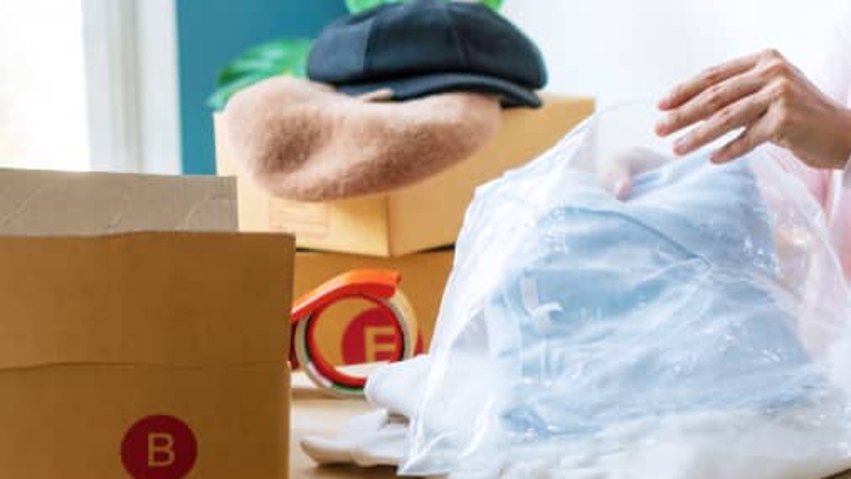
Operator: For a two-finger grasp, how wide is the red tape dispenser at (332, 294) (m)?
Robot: 0.07 m
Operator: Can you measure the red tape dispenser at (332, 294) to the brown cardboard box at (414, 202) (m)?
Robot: 0.48 m
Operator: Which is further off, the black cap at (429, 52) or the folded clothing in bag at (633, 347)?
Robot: The black cap
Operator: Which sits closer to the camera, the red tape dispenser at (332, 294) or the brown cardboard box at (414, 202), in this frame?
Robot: The red tape dispenser
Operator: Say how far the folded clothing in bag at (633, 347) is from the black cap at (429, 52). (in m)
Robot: 0.76 m
